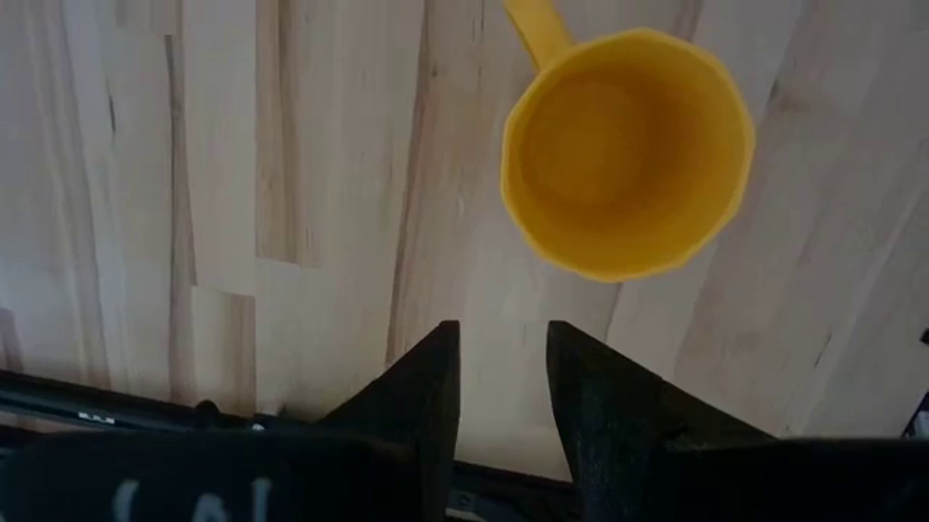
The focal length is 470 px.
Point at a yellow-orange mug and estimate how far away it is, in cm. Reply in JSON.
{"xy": [630, 132], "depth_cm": 25.0}
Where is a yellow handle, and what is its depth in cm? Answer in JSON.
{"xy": [537, 38], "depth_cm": 17.2}
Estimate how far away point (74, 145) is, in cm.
29.1
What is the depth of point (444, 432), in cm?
8.2
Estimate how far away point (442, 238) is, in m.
0.286
